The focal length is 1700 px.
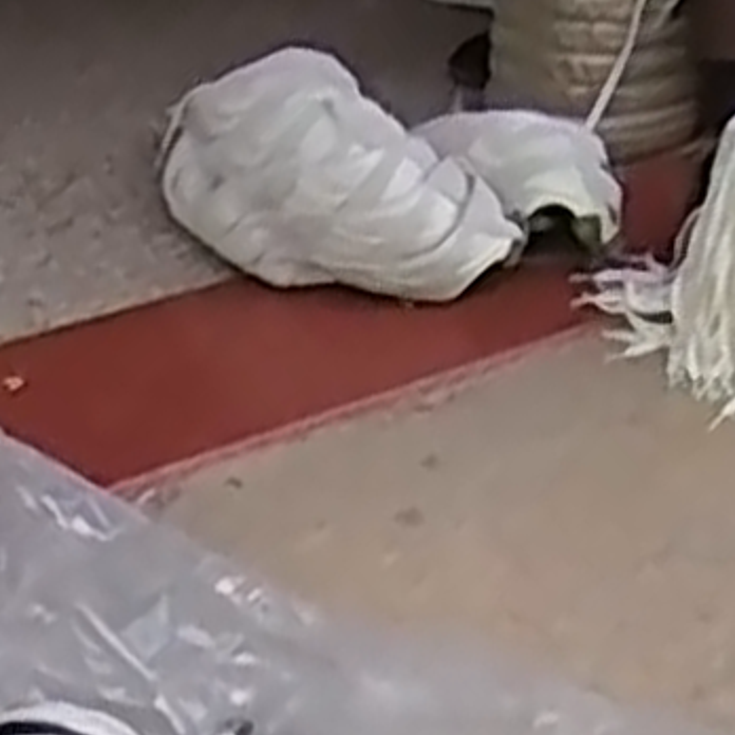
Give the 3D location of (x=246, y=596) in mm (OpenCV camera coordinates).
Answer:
(-74, 140, 1063)

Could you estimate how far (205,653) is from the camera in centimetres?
102.0

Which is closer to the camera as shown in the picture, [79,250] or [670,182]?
[79,250]

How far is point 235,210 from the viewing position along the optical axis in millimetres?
1371

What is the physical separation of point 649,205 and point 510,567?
25.86 inches

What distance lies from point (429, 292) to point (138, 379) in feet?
0.81

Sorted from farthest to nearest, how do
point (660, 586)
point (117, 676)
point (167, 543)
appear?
point (660, 586), point (167, 543), point (117, 676)

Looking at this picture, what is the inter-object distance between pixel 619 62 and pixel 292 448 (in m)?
0.56

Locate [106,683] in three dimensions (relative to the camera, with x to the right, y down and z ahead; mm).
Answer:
(-144, 174, 963)

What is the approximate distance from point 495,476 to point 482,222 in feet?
0.76

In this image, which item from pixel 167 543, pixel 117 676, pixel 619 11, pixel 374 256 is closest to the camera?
pixel 117 676

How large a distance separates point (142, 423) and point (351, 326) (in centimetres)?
19.2

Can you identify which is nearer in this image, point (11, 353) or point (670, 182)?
point (11, 353)

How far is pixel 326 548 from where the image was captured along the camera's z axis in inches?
44.93

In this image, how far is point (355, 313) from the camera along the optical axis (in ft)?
4.53

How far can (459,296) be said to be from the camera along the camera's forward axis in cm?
139.3

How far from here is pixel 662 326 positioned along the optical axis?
1.39 meters

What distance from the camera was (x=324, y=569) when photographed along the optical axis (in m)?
1.14

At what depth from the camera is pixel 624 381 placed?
1366 mm

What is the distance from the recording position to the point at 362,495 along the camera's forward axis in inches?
47.14

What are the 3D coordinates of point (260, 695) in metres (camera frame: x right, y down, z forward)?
(-0.062, 0.190, 1.011)

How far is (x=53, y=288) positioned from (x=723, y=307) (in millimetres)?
541

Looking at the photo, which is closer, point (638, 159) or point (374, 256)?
point (374, 256)
